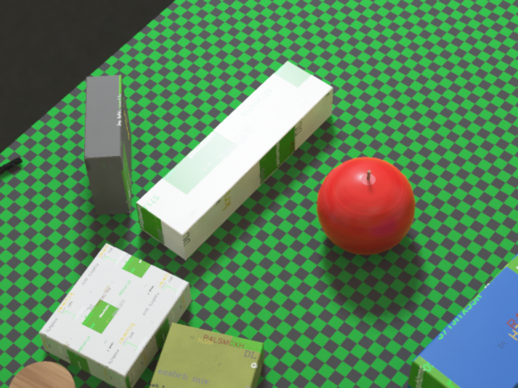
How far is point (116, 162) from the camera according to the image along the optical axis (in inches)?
35.55

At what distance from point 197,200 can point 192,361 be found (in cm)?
13.5

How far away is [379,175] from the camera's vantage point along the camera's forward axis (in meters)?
0.890

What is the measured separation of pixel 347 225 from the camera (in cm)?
88.5

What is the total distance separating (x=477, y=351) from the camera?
2.601 feet

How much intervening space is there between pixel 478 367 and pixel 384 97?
31.2 cm

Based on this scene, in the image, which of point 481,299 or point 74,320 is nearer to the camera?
point 481,299

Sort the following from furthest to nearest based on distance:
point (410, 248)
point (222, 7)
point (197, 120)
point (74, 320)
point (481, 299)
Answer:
point (222, 7)
point (197, 120)
point (410, 248)
point (74, 320)
point (481, 299)

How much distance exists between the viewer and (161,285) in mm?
885

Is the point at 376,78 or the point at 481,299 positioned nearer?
the point at 481,299

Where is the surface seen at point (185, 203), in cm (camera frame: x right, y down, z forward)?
(-5.7, 0.7, 91.9)

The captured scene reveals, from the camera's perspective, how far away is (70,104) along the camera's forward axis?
3.368ft

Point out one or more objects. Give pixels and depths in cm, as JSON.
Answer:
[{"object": "box", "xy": [235, 159], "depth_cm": 94.3}]

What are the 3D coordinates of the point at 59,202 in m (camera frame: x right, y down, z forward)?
(-0.162, 0.007, 0.966)

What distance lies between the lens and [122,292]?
0.883m

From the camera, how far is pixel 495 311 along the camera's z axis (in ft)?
2.657

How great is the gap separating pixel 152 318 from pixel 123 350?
3.2cm

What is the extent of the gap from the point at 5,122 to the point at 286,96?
54.9 centimetres
